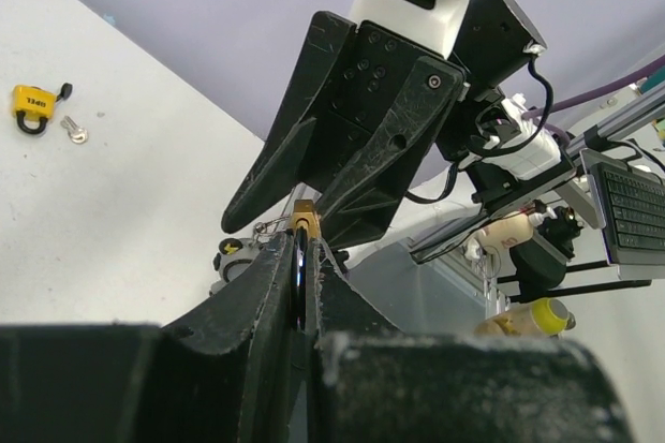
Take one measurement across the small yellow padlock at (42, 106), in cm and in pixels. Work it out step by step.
Real size ≈ 5.3 cm
Endpoints: (42, 90), (44, 130)
Apparent size = √((44 − 42)² + (130 − 90)²) = 40 px
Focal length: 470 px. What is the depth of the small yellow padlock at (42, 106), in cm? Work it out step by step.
Depth = focal length × real size ÷ apparent size = 470 × 5.3 ÷ 40 = 62.3 cm
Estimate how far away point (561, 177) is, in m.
0.544
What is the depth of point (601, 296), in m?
2.545
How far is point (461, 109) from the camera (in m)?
0.343
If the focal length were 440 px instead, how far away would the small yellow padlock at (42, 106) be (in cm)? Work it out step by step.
Depth = focal length × real size ÷ apparent size = 440 × 5.3 ÷ 40 = 58.3 cm
